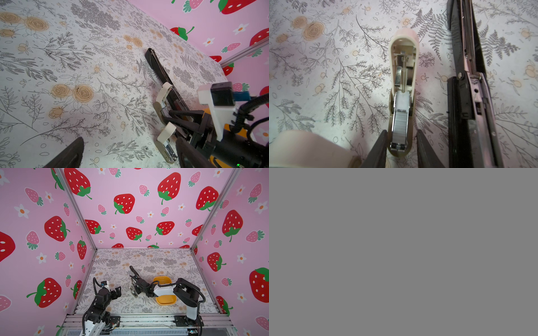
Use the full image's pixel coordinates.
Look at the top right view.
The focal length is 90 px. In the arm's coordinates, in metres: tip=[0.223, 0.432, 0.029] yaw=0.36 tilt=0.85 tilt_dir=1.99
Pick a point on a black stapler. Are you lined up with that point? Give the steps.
Black stapler: pixel (473, 102)
Spot straight below the gripper: (400, 135)
Gap right in the image ≈ 0.067 m
Gap up in the image ≈ 0.027 m
Image right, in the arm's axes = (cos(yaw), sin(yaw)) = (cos(0.36), sin(0.36)) = (0.936, 0.352)
Image up, in the arm's axes = (-sin(yaw), cos(yaw)) = (-0.352, 0.936)
Move = gap right × image right + gap up × image up = 0.067 × (0.936, 0.352) + 0.027 × (-0.352, 0.936) = (0.053, 0.049) m
Goal = tip + move = (0.223, 0.432) + (0.053, 0.049) = (0.276, 0.481) m
Length of the move = √(0.053² + 0.049²) = 0.072 m
Lined up (within 0.02 m)? 0.072 ≥ 0.02, so no
